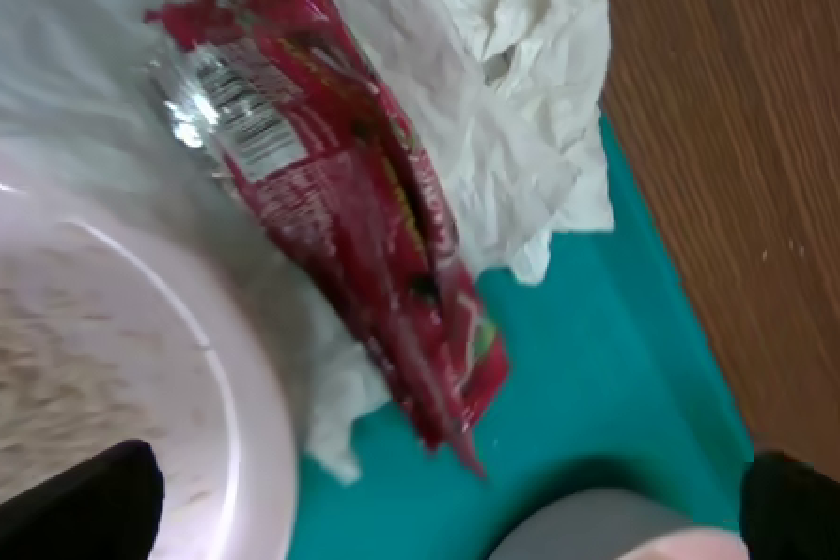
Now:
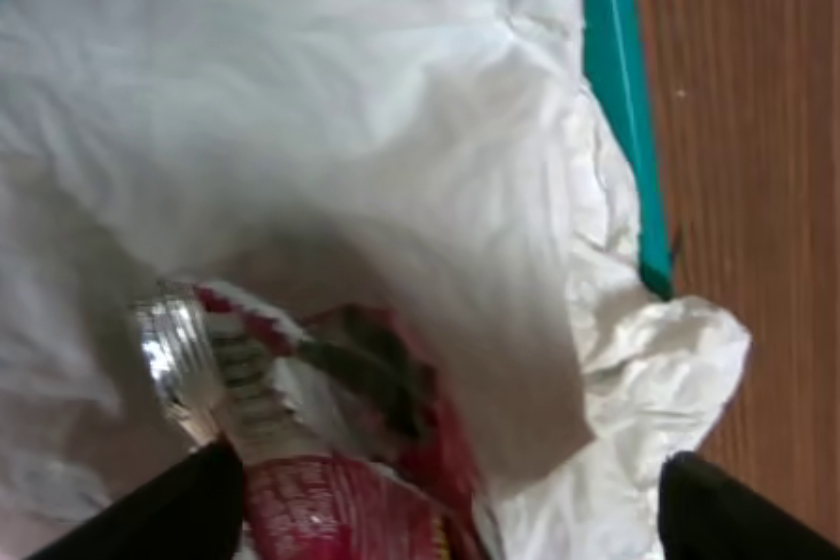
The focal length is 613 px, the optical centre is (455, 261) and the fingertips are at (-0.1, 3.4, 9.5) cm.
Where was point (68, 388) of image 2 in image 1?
[105, 108]
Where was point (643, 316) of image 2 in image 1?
out of view
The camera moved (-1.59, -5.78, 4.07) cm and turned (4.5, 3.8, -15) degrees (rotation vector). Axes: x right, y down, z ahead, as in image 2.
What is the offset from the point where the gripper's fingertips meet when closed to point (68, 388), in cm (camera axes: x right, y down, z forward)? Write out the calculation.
In image 1: (105, 108)
Lens distortion: small
With the camera's turn undone = (105, 108) rotated by (-4.5, -3.8, 15) degrees = (105, 62)
Shift in y = 62 - 388 = -326 px
Pixels from centre = 62 - 261 = -199 px
Depth = (focal length · move down - pixels from centre · move ahead) / shift = (613 · (-5.78) - (-199) · 4.07) / (-326) = (-3543.14 - (-809.93)) / (-326) = -2733.21 / (-326) = 8.4 cm
Right of the camera = (x - centre x) · depth / focal length = (68 - 455) · 8.4 / 613 = -5.3 cm
Down from the camera = (y - centre y) · depth / focal length = (388 - 261) · 8.4 / 613 = 1.7 cm
Offset = (right, down, depth) - fingertips = (-5.3, 1.7, 8.4) - (-0.1, 3.4, 9.5) = (-5.2, -1.7, -1.1) cm
Between the fingers? no
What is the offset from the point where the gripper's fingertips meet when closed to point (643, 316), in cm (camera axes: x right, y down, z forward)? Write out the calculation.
In image 1: out of view, so can't triangulate
Depth ≈ 11.4 cm
Right of the camera = (x - centre x) · depth / focal length = (643 - 455) · 11.4 / 613 = 3.5 cm
Down from the camera = (y - centre y) · depth / focal length = (316 - 261) · 11.4 / 613 = 1.0 cm
Offset = (right, down, depth) - fingertips = (3.5, 1.0, 11.4) - (-0.1, 3.4, 9.5) = (3.6, -2.4, 1.9) cm
Between the fingers? no
